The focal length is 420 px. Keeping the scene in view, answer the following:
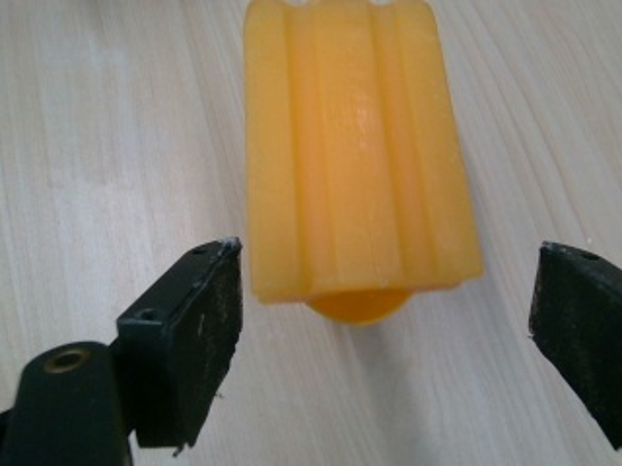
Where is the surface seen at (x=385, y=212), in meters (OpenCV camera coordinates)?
(0.023, -0.006, 0.129)

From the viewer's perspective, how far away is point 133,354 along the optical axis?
6.7 cm

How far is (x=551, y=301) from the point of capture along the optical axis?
8.7 centimetres

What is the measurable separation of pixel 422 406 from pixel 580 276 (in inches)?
5.44

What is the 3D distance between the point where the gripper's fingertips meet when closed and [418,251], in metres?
0.02

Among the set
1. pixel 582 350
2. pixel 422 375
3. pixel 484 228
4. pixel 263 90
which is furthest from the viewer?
pixel 484 228

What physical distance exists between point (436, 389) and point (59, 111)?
0.24m

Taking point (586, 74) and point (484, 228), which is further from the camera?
point (586, 74)

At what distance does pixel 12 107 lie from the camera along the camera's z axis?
239 mm

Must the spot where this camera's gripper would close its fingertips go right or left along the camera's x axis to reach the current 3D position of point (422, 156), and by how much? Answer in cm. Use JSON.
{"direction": "right", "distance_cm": 1.8}

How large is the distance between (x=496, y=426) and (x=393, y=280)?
0.12 meters

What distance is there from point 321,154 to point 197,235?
106mm

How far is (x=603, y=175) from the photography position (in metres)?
0.23

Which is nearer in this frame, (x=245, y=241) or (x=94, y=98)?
(x=245, y=241)

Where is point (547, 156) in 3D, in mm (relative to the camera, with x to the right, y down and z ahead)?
(137, -44, 233)

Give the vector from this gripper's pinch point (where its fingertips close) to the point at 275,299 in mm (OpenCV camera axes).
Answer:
(-29, 14, 17)

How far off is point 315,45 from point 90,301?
157mm

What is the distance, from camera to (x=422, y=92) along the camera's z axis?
0.465 ft

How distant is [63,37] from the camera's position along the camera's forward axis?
25.2 centimetres

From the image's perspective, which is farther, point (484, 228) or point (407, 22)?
point (484, 228)

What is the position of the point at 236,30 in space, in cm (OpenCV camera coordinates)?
(-4.4, -12.2, 25.6)

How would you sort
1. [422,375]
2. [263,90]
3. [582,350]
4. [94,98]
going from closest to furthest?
1. [582,350]
2. [263,90]
3. [422,375]
4. [94,98]

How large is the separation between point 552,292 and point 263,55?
0.12 metres

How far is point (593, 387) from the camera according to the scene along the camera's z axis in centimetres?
7.4

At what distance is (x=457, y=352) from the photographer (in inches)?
7.93

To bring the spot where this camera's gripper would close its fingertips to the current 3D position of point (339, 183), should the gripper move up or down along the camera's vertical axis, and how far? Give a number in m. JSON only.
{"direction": "up", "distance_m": 0.022}

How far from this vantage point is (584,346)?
76 millimetres
